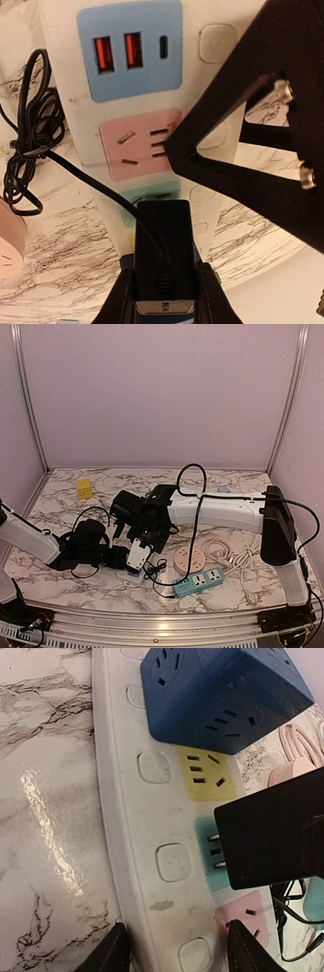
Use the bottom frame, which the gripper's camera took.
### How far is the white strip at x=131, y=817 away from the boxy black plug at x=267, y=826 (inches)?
2.0 inches

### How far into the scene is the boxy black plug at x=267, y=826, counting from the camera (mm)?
73 millimeters

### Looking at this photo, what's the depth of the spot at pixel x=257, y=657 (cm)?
6.5 centimeters

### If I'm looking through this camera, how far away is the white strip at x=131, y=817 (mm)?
89 millimeters

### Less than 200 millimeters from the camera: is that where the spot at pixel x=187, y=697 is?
yes

